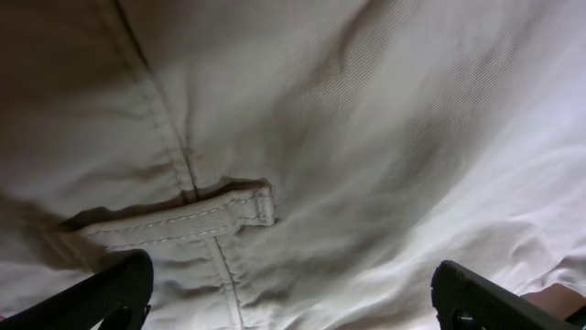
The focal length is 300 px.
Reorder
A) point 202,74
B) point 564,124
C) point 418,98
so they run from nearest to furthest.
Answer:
point 202,74, point 418,98, point 564,124

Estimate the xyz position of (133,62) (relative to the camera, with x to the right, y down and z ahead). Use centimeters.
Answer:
(-3.4, -2.2, 6.3)

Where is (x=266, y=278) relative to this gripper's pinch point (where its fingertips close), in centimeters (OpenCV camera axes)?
(-0.9, 1.0, 1.9)

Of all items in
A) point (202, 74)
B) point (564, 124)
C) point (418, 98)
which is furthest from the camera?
point (564, 124)

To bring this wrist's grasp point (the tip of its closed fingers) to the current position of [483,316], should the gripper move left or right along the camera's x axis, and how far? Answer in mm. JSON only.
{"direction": "right", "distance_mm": 47}

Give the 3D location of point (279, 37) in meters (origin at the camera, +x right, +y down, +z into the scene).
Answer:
(-0.003, -0.030, 0.068)

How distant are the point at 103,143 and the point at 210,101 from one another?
0.089 feet

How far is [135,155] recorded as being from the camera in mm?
75

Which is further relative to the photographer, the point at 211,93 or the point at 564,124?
the point at 564,124

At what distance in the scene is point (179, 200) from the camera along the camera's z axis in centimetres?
8.6

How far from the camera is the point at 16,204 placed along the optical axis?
0.073 metres

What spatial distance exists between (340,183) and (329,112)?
26 millimetres

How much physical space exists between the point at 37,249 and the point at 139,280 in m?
0.028

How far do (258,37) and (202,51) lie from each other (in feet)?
0.042

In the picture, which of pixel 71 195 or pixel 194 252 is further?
pixel 194 252

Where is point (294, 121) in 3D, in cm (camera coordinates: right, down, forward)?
(0.0, -1.2, 8.3)

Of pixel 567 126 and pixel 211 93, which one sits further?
pixel 567 126

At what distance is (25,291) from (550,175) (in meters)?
0.207

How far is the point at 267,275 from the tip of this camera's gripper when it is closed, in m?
0.023

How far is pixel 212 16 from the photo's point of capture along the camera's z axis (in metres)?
0.062

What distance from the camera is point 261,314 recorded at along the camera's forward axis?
0.411 ft

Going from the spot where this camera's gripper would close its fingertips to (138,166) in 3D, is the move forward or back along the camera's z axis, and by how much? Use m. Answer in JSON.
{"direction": "back", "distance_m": 0.018}

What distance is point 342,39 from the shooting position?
0.073 m

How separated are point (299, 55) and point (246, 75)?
1.4 centimetres

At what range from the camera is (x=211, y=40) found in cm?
6.5

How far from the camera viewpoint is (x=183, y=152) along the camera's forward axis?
79mm

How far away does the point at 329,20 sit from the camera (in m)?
0.069
